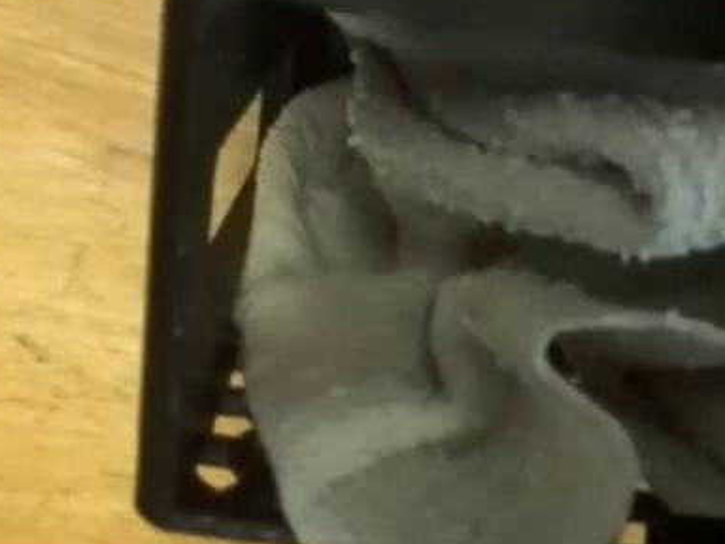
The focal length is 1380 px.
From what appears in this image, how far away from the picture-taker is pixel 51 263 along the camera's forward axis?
1.004 feet

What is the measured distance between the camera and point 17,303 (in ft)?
1.02

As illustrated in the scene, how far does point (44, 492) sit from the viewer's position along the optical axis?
323 millimetres

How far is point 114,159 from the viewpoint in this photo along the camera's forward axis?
0.979ft

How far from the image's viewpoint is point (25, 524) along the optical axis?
326mm
